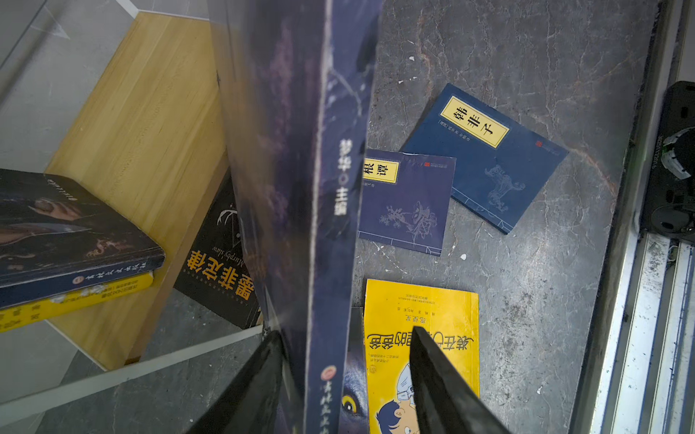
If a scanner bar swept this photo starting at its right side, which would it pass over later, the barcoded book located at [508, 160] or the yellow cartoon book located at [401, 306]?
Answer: the yellow cartoon book
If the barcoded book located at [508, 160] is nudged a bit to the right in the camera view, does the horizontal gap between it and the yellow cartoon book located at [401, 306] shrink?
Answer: no
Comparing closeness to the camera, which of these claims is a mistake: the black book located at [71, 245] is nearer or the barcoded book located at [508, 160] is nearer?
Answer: the barcoded book is nearer
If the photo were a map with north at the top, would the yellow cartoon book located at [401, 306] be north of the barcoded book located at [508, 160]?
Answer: no
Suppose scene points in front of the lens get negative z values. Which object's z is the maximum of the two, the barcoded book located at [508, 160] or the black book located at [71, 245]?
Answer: the black book
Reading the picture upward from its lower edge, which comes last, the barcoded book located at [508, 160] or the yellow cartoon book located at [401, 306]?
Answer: the barcoded book
